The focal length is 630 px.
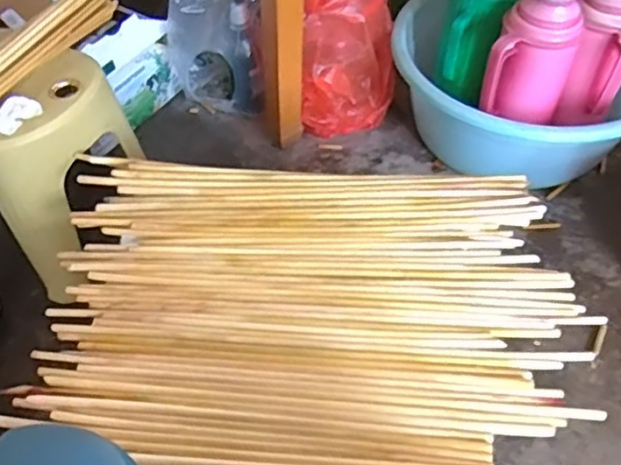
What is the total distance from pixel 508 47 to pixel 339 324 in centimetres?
53.9

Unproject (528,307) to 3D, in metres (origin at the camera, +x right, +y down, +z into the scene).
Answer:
(0.253, 0.088, 0.743)

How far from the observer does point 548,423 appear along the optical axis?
0.647m

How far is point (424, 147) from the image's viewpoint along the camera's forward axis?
1248 millimetres

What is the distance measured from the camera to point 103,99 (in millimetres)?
880

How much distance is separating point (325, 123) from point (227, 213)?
471 mm

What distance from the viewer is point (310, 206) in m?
0.822

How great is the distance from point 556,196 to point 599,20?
309mm

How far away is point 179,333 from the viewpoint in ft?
2.312

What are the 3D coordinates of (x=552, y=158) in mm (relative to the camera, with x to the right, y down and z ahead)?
(405, -123, 1081)

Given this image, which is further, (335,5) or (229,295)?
(335,5)

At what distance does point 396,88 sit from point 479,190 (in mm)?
498

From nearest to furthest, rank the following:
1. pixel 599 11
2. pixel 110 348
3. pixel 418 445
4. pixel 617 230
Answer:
pixel 418 445 < pixel 110 348 < pixel 599 11 < pixel 617 230

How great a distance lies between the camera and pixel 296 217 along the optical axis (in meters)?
0.812

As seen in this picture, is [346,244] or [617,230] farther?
[617,230]

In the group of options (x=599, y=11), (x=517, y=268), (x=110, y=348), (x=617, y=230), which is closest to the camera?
(x=110, y=348)

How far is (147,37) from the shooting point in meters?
1.192

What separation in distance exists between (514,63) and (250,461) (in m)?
0.732

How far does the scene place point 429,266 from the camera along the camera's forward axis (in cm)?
78.3

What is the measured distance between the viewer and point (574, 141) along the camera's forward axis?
3.404 ft

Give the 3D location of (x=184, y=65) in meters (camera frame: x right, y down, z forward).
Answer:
(-0.250, -0.330, 1.244)

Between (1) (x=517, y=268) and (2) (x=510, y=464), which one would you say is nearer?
(1) (x=517, y=268)

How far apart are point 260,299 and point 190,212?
0.159 m
